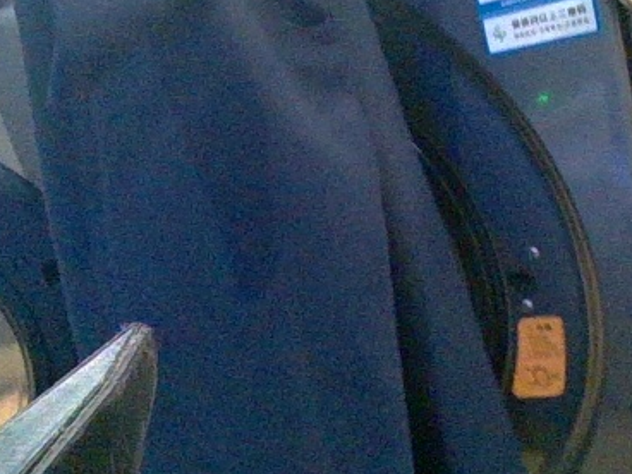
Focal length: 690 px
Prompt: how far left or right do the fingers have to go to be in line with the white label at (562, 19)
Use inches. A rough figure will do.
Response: Should be 4in to the right.

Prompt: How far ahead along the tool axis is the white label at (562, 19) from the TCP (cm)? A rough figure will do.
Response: The white label at (562, 19): 28cm.

